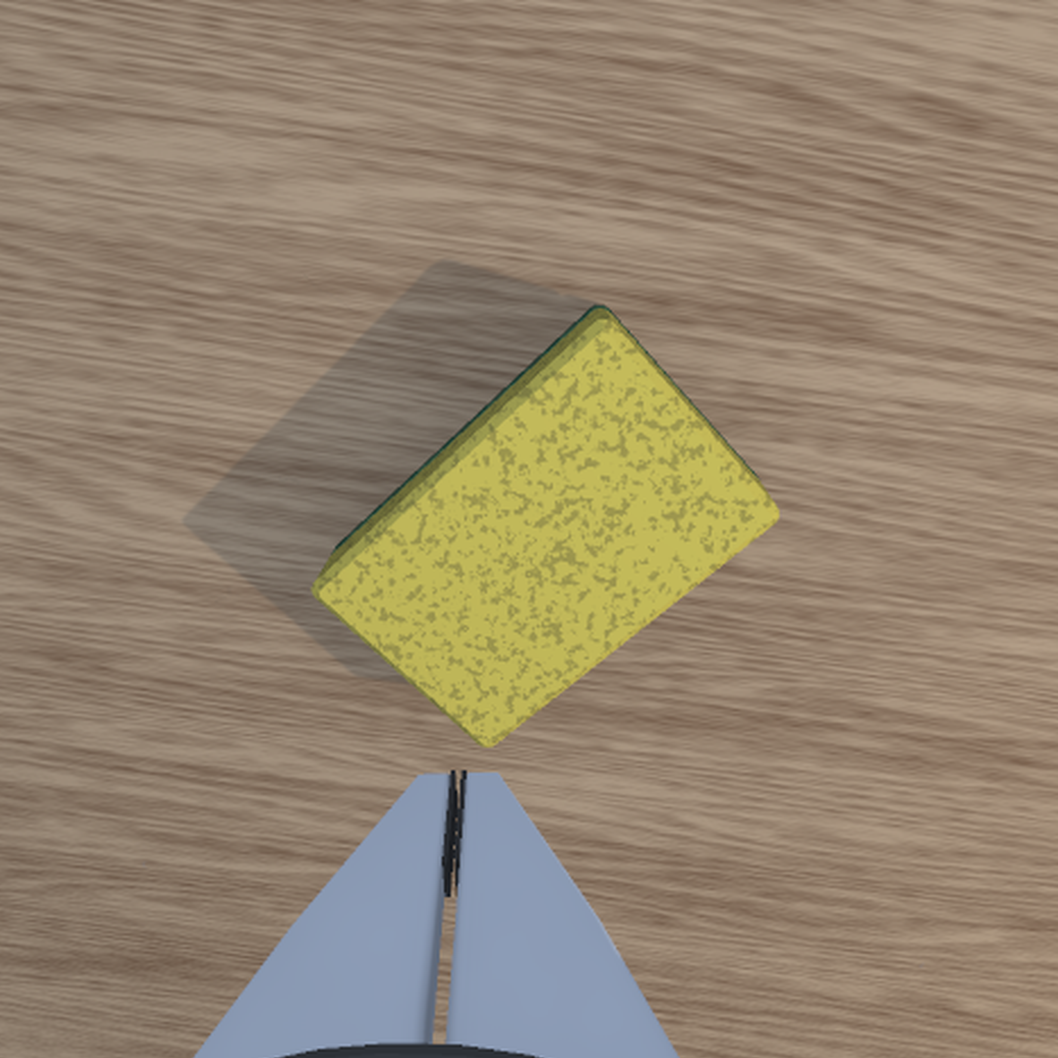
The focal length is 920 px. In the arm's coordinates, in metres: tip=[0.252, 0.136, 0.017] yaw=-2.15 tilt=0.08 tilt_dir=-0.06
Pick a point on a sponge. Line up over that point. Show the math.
Sponge: pixel (544, 531)
Going straight down, the gripper lands at: (499, 547)
Offset right in the image ≈ 0.009 m
Offset up in the image ≈ 0.004 m
Image right, in the arm's axes = (cos(yaw), sin(yaw)) = (cos(-2.15), sin(-2.15)) = (-0.547, -0.837)
Image up, in the arm's axes = (-sin(yaw), cos(yaw)) = (0.837, -0.547)
Move = offset right × image right + offset up × image up = 0.009 × (-0.547, -0.837) + 0.004 × (0.837, -0.547) = (-0.002, -0.010) m
New position = tip + move = (0.252, 0.136) + (-0.002, -0.010) = (0.250, 0.126) m
Length of the move = √((-0.002)² + (-0.010)²) = 0.010 m
Already lined up (within 0.02 m)? 0.010 < 0.02, so yes
